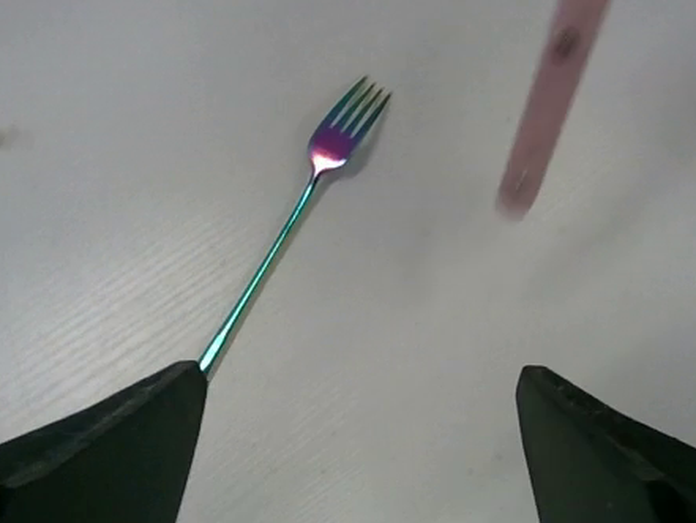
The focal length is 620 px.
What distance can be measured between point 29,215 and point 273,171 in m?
0.131

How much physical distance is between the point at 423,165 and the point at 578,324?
120mm

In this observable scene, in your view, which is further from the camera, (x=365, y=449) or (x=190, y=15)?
(x=190, y=15)

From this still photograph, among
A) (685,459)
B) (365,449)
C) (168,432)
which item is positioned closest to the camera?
(685,459)

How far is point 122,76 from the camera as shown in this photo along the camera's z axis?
0.348 metres

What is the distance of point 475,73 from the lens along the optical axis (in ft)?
1.135

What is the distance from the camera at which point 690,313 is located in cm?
32.6

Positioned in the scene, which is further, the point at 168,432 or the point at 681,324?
the point at 681,324

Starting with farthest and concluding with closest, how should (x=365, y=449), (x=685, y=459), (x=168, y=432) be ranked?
(x=365, y=449) > (x=168, y=432) > (x=685, y=459)

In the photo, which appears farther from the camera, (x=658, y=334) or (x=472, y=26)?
(x=472, y=26)

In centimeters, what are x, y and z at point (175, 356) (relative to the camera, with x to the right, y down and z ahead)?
(-9.0, 5.0, 32.6)

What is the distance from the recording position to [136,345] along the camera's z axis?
327mm

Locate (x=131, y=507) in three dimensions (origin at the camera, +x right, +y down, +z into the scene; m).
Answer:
(-0.039, 0.044, 0.109)

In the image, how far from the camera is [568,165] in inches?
13.31

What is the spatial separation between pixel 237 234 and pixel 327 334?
71 mm

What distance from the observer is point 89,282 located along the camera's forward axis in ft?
1.089

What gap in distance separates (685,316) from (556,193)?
0.322 ft

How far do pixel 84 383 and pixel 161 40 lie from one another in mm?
189

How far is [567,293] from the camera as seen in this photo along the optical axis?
328 mm

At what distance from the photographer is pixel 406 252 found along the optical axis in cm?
33.2

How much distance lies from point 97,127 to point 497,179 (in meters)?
0.218

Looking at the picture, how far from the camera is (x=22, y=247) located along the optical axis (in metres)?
0.335

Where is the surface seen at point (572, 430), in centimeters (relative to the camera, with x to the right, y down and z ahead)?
(4.0, 3.0, 10.6)
